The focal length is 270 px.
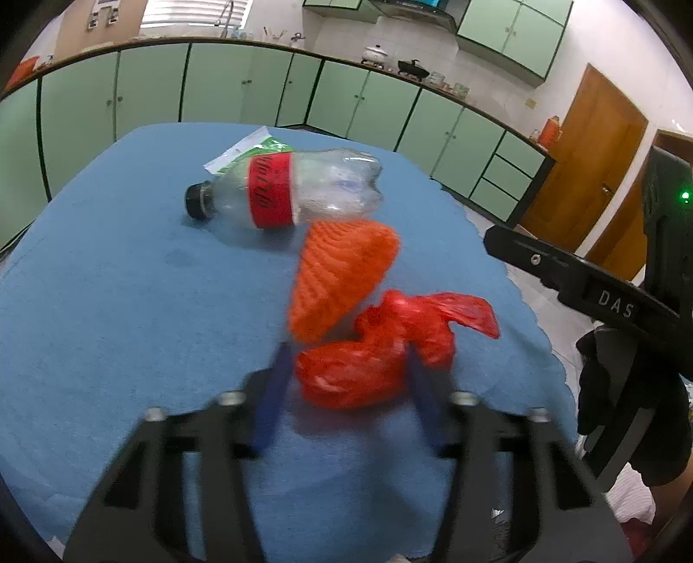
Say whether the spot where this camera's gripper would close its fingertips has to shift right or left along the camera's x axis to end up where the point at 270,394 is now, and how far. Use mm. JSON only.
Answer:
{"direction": "left", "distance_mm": 26}

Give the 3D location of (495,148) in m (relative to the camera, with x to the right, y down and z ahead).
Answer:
(1.145, -1.063, 1.640)

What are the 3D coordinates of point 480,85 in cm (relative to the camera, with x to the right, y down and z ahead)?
(125.2, -188.5, 174.9)

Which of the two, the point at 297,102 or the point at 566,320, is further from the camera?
the point at 297,102

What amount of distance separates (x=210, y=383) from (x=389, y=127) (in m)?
2.33

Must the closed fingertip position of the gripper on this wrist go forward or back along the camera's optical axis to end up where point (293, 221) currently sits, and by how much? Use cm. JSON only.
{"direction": "forward", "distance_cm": 5.2}

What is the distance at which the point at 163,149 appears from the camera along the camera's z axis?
27.2cm

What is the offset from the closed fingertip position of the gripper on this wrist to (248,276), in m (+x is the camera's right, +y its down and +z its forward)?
(-0.067, -0.041, 0.041)

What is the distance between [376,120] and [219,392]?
2.37 meters

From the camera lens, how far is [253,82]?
137.4 cm

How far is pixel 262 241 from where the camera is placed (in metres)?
0.20

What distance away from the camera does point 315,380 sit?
107 millimetres

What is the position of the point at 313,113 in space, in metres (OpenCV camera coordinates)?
(-0.325, -1.630, 2.144)

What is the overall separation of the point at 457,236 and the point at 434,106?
2.01 meters

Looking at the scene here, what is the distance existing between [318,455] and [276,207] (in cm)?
15.2

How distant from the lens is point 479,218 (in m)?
1.91

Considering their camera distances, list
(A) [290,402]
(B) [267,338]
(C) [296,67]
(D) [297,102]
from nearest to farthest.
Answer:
(A) [290,402] → (B) [267,338] → (C) [296,67] → (D) [297,102]

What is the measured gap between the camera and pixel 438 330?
0.394ft

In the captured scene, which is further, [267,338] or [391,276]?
[391,276]

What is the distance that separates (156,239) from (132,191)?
10.0 cm

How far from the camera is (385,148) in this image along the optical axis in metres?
2.07

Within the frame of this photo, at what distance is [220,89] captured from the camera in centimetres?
119.6

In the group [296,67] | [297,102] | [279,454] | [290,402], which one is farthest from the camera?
[297,102]

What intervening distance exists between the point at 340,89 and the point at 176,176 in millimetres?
2328

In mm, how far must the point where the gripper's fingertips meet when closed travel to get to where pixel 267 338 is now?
48

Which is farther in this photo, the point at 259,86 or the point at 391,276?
the point at 259,86

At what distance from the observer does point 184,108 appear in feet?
3.53
